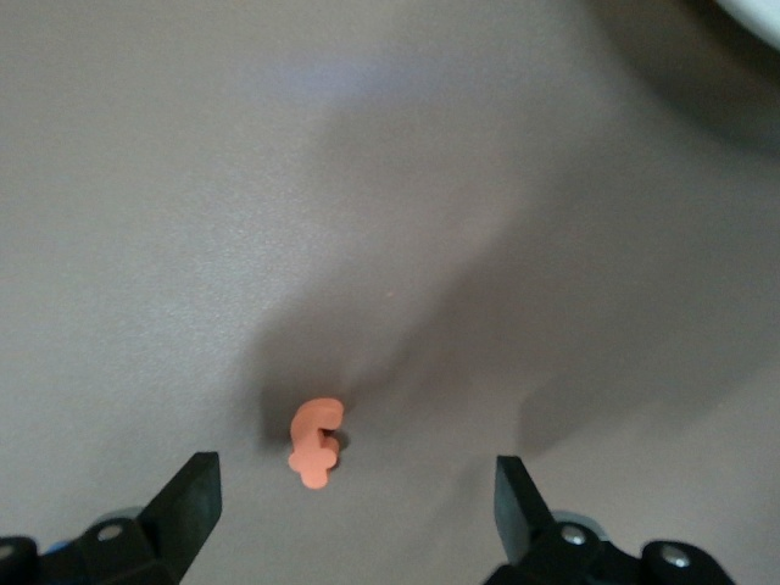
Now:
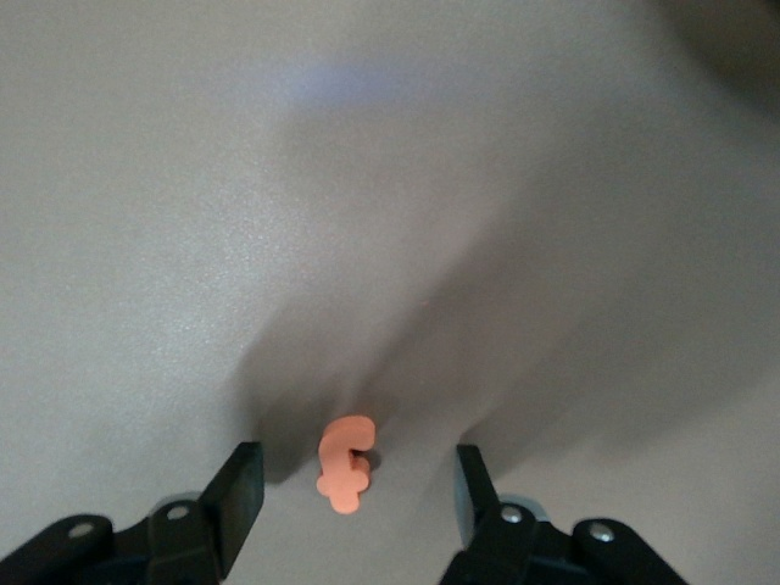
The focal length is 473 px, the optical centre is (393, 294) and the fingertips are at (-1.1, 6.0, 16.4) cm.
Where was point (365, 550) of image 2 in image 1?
[334, 525]
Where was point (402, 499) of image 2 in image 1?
[370, 477]
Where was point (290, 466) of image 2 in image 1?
[267, 444]
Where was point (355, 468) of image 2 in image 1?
[324, 446]
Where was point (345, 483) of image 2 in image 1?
[315, 460]
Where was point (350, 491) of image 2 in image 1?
[319, 468]
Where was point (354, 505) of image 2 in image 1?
[323, 481]
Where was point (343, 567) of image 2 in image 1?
[313, 540]
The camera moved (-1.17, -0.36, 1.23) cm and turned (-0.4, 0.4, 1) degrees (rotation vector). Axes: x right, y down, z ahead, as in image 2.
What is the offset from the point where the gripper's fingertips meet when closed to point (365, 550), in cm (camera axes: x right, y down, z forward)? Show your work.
Match in image 1: (334, 525)
Lens distortion: small
With the camera's turn undone = (334, 525) rotated by (0.4, -0.4, -1) degrees = (335, 522)
Disparity in x = 335 - 365 = -30 px
Pixels from centre = 335 - 393 = -58 px
Depth = (focal length * move right - pixels from centre * move ahead) / disparity = (473 * (-1.17) - (-58) * 1.23) / (-30) = (-553.41 - (-71.34)) / (-30) = -482.07 / (-30) = 16.1 cm
Right of the camera = (x - centre x) * depth / focal length = (365 - 393) * 16.1 / 473 = -1.0 cm
Down from the camera = (y - centre y) * depth / focal length = (550 - 294) * 16.1 / 473 = 8.7 cm
Offset = (right, down, depth) - fingertips = (-1.0, 8.7, 16.1) - (-1.1, 6.0, 16.4) = (0.1, 2.7, -0.3) cm
Between the fingers? no
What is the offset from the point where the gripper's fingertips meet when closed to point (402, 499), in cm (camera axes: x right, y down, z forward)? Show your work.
Match in image 1: (370, 477)
Lens distortion: small
With the camera's turn undone = (370, 477) rotated by (0.4, -0.4, -1) degrees = (370, 474)
Disparity in x = 370 - 402 = -32 px
Pixels from centre = 370 - 393 = -23 px
Depth = (focal length * move right - pixels from centre * move ahead) / disparity = (473 * (-1.17) - (-23) * 1.23) / (-32) = (-553.41 - (-28.29)) / (-32) = -525.12 / (-32) = 16.4 cm
Right of the camera = (x - centre x) * depth / focal length = (402 - 393) * 16.4 / 473 = 0.3 cm
Down from the camera = (y - centre y) * depth / focal length = (499 - 294) * 16.4 / 473 = 7.1 cm
Offset = (right, down, depth) - fingertips = (0.3, 7.1, 16.4) - (-1.1, 6.0, 16.4) = (1.4, 1.1, 0.0) cm
Between the fingers? maybe
